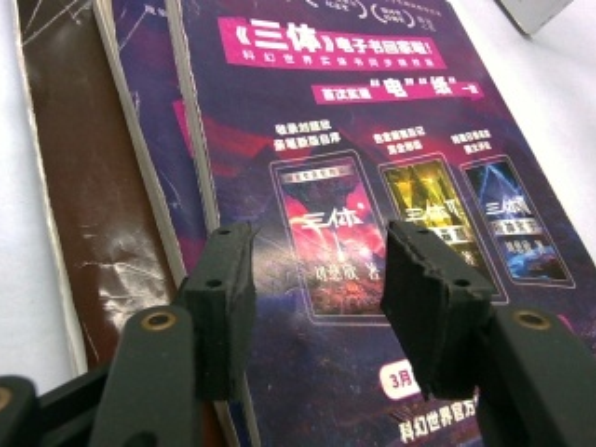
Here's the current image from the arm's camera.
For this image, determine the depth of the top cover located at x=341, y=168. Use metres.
0.157 m
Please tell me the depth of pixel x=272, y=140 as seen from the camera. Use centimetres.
14.9 cm
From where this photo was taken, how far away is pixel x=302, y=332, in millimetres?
121 mm
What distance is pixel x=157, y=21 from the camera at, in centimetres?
15.5 cm
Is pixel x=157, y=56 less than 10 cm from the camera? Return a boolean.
false
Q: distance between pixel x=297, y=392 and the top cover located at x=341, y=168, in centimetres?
8.3 cm
